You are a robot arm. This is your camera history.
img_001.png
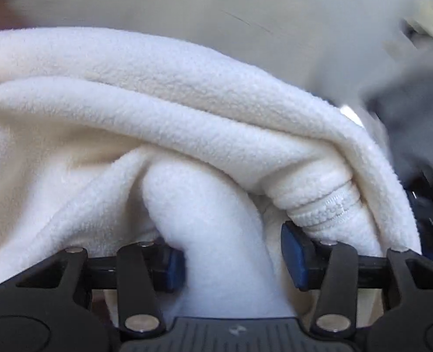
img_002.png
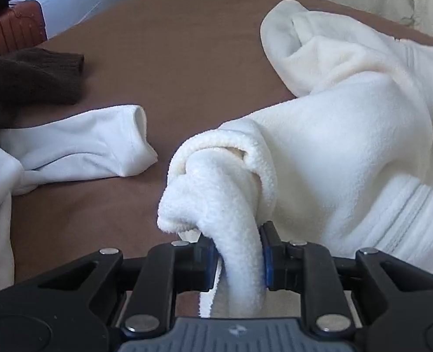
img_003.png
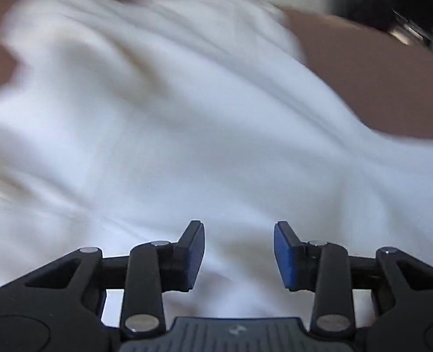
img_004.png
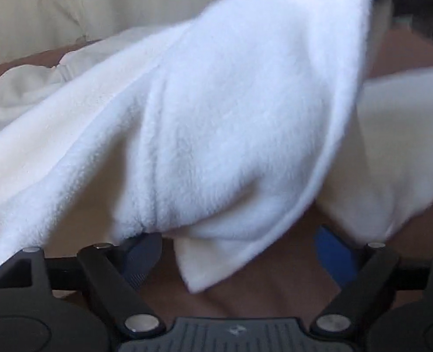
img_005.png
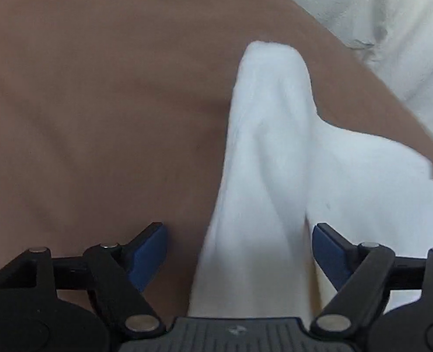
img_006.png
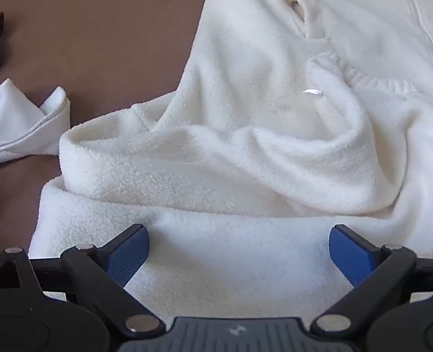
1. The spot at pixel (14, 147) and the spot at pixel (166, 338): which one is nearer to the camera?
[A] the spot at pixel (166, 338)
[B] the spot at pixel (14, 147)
A
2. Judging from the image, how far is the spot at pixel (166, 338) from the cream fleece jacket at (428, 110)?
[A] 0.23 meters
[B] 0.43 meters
A
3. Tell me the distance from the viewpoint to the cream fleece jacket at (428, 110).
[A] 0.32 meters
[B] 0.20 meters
B
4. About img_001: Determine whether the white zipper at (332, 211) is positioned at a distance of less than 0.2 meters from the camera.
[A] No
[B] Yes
B
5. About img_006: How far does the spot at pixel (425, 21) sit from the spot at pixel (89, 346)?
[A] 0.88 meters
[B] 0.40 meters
B
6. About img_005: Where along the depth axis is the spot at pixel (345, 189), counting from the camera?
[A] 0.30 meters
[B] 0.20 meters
B
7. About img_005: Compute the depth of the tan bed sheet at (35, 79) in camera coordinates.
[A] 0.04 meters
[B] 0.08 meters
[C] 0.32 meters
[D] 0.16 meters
D
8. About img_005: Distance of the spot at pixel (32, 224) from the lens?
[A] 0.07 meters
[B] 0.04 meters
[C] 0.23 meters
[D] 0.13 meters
D
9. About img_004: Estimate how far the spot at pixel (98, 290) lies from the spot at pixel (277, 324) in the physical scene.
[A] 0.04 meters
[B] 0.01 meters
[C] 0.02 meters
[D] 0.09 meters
A
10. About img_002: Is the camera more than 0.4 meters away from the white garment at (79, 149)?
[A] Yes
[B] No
B
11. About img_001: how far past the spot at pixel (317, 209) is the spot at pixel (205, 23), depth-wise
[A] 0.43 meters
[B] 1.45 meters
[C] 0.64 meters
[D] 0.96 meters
C
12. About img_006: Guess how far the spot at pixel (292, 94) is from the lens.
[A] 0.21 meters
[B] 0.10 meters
A
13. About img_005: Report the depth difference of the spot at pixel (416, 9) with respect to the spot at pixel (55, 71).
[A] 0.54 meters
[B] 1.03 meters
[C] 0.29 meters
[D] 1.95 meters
C
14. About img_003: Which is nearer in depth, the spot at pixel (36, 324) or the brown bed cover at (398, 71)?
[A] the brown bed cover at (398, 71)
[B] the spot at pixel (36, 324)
B
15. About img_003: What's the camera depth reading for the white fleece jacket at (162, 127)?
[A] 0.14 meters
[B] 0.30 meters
B
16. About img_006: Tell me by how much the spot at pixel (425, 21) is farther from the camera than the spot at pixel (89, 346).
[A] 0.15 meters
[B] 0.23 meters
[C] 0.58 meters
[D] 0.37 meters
B
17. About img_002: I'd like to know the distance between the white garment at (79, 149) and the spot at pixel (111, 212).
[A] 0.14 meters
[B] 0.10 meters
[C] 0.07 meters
C
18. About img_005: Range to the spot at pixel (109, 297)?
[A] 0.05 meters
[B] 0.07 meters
B
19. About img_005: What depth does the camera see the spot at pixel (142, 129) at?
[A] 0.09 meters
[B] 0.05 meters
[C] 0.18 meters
C
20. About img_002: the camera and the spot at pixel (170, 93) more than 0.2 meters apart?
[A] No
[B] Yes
B
